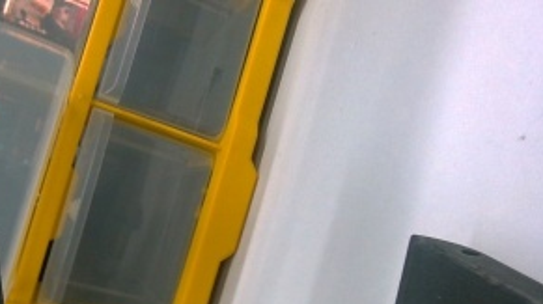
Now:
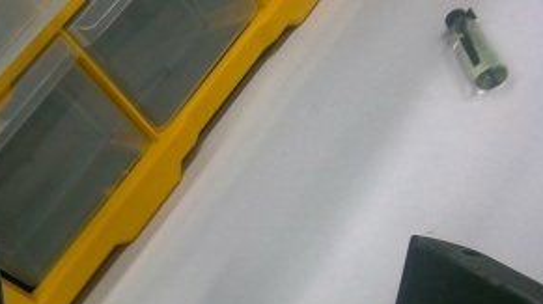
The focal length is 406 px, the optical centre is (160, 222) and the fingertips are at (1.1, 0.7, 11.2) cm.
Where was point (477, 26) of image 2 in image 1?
out of view
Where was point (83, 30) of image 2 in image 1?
[109, 92]
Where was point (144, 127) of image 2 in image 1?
[204, 145]
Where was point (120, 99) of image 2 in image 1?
[173, 132]
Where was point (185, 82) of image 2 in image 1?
[229, 81]
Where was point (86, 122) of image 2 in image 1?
[164, 158]
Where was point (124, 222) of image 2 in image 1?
[219, 237]
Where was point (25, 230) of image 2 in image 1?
[146, 274]
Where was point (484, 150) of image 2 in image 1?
out of view
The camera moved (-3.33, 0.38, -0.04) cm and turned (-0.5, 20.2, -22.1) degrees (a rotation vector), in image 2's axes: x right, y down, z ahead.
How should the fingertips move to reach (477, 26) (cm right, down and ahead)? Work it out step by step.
Same point in image 1: out of view, so can't triangulate
Depth by eye: about 16.7 cm
Right of the camera: about 13.2 cm
Down from the camera: about -8.2 cm
Offset = (right, down, depth) - fingertips = (13.2, -8.2, 16.7) - (1.1, 0.7, 11.2) = (12.1, -8.9, 5.5) cm
Between the fingers? no
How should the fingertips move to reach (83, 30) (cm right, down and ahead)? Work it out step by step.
Same point in image 1: (109, 92)
Lens distortion: small
Corrected for the turn = (109, 92) rotated by (0.5, -20.2, 22.1) degrees = (16, 37)
Shift in x = 16 - 83 = -67 px
Pixels from centre = 16 - 160 = -144 px
Depth = (focal length * move right - pixels from centre * move ahead) / shift = (406 * (-3.33) - (-144) * (-0.04)) / (-67) = (-1351.98 - 5.76) / (-67) = -1357.74 / (-67) = 20.3 cm
Right of the camera = (x - centre x) * depth / focal length = (83 - 160) * 20.3 / 406 = -3.9 cm
Down from the camera = (y - centre y) * depth / focal length = (30 - 222) * 20.3 / 406 = -9.6 cm
Offset = (right, down, depth) - fingertips = (-3.9, -9.6, 20.3) - (1.1, 0.7, 11.2) = (-5.0, -10.3, 9.1) cm
Between the fingers? no
